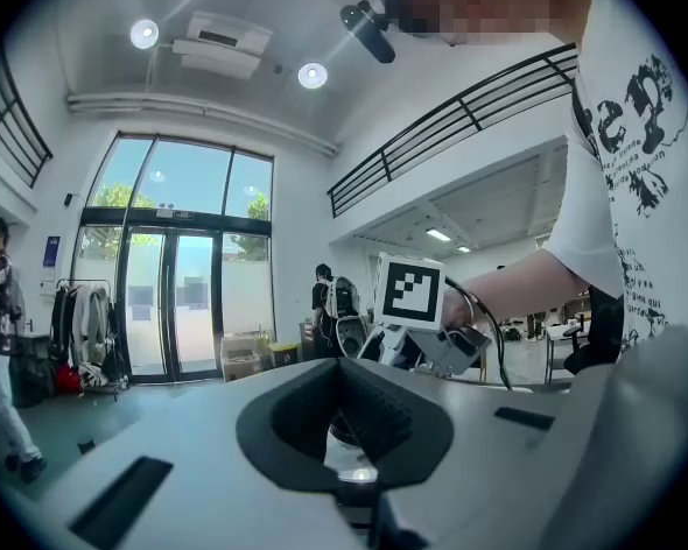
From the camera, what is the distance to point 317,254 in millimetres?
3985

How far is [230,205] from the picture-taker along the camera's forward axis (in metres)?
3.118

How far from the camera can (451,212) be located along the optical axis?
11.364ft

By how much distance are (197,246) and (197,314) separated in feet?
4.072

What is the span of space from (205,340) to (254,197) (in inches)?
122.02

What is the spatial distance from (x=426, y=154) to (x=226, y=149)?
426.1cm

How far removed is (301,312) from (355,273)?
5.764 feet

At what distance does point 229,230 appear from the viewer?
119.31 inches

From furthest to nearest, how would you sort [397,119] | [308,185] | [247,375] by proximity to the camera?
[308,185] > [397,119] > [247,375]

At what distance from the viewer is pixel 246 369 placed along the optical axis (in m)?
2.045

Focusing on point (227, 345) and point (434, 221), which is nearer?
point (227, 345)

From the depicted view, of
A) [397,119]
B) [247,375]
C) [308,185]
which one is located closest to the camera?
[247,375]

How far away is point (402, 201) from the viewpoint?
275.7 cm

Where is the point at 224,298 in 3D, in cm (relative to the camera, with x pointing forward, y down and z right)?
(284.9, 44.5, -219.1)

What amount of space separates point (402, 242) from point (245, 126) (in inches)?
212.40

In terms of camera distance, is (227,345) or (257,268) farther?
(257,268)

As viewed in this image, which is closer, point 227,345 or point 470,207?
point 227,345

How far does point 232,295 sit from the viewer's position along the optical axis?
2.955m

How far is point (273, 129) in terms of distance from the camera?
327.4cm

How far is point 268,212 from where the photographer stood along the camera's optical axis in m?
3.634

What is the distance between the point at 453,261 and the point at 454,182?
502.7 cm

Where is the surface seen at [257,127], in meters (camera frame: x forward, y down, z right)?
(3.085, -3.408, -1.967)

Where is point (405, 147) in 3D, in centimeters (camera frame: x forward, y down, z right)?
(273.9, -233.5, 113.8)
